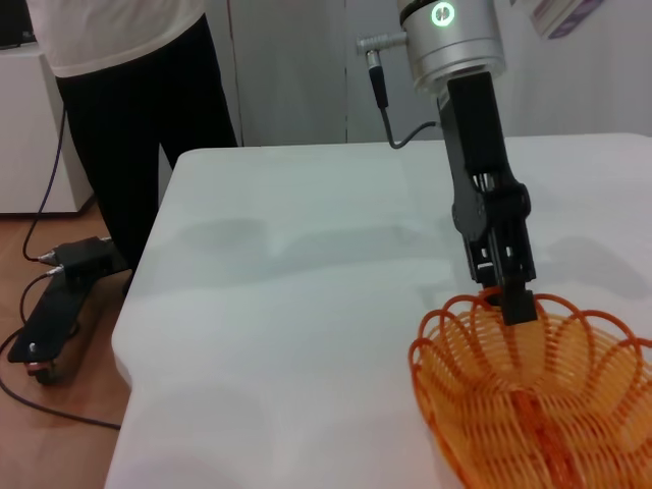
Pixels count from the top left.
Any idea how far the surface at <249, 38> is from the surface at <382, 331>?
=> 153.4 centimeters
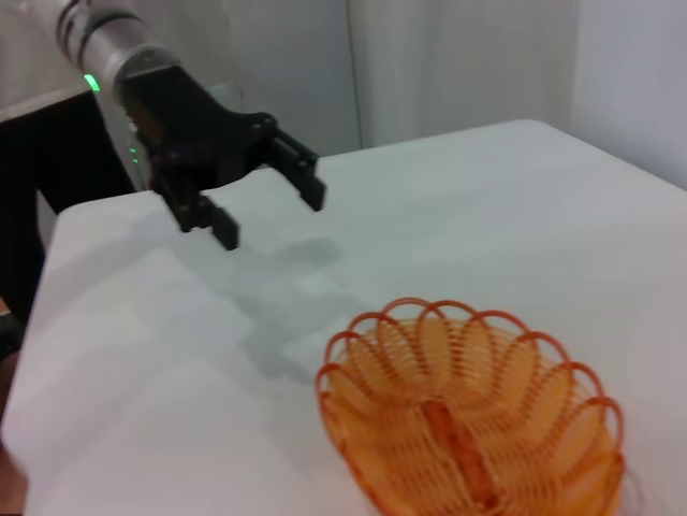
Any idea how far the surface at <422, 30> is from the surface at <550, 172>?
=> 66.7 centimeters
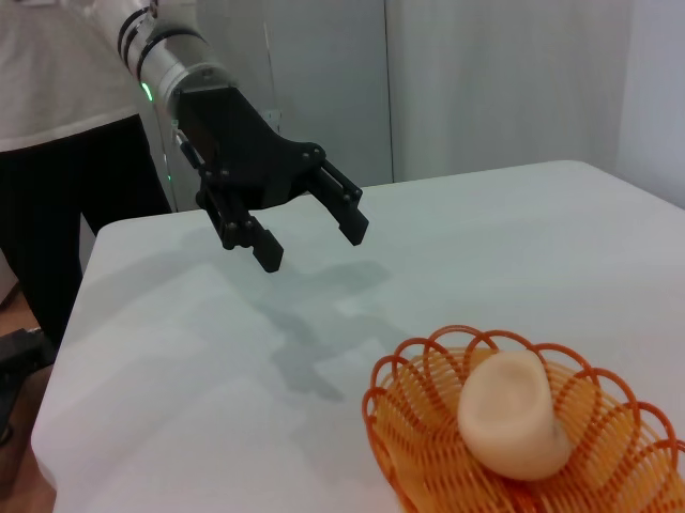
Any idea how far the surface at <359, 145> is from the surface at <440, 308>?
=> 140.4 centimeters
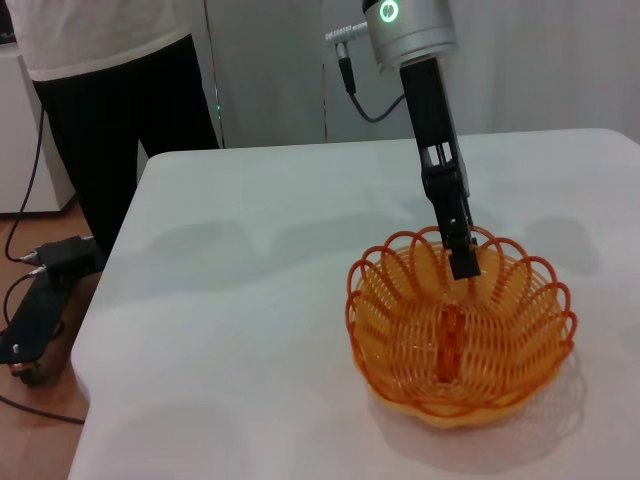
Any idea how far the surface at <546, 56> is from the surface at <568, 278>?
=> 75.5 centimeters
